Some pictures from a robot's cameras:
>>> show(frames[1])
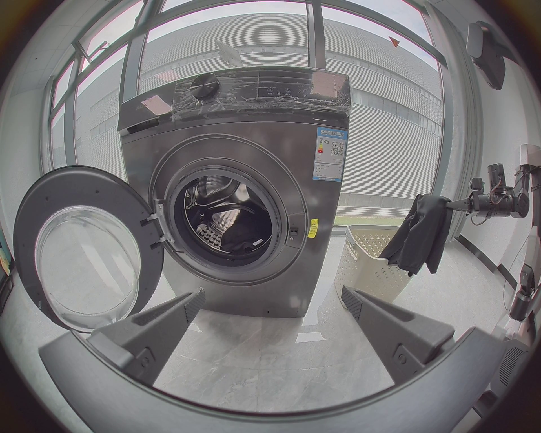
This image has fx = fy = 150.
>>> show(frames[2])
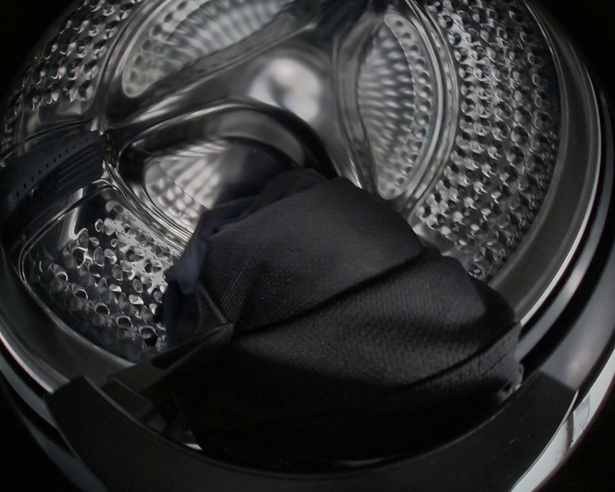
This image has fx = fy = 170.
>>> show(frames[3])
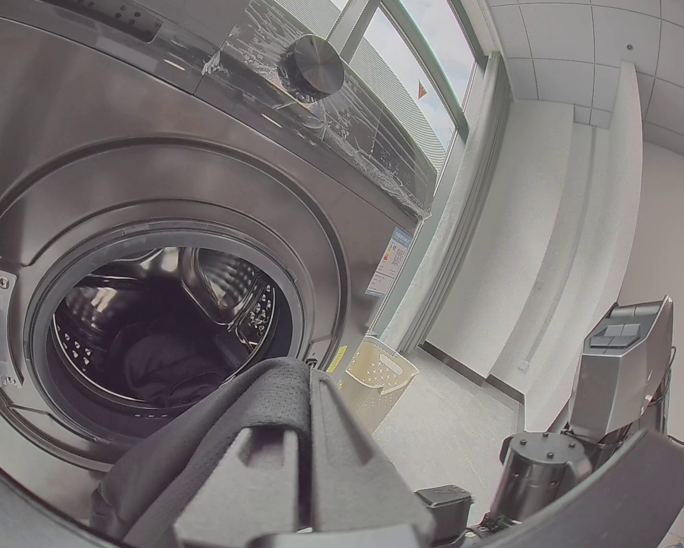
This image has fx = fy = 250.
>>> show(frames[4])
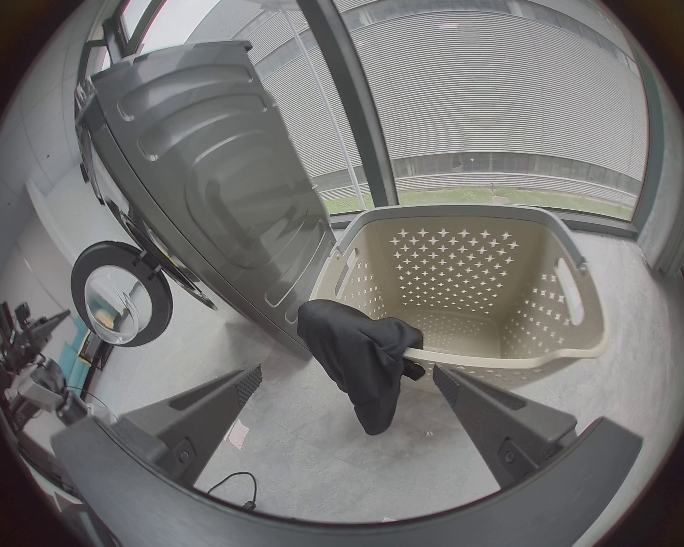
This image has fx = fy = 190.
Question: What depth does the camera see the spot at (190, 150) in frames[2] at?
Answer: 14.8cm

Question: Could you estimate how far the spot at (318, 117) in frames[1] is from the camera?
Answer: 24.5cm

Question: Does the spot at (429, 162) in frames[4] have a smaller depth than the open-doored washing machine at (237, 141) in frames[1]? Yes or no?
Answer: No

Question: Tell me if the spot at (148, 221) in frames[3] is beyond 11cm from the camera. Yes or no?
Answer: Yes

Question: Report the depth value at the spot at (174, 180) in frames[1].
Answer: 32.4cm

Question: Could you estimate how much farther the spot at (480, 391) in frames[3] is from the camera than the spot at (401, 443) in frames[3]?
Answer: 103.5cm

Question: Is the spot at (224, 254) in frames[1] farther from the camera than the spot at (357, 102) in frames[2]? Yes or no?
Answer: Yes

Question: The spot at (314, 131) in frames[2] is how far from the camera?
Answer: 16.1cm

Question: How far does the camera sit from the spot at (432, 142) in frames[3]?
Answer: 172.5cm

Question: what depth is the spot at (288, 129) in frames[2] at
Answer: 15.6cm

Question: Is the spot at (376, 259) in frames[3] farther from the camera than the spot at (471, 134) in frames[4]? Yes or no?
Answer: No

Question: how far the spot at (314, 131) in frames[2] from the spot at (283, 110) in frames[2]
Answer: 4.0cm

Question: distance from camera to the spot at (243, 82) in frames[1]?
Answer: 21.8cm

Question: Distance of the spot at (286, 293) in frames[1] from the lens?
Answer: 47.3cm

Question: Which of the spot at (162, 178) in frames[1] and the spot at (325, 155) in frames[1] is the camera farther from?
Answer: The spot at (162, 178) in frames[1]

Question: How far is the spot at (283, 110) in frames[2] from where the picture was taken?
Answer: 14.2cm

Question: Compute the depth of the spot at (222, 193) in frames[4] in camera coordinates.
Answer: 27.7cm

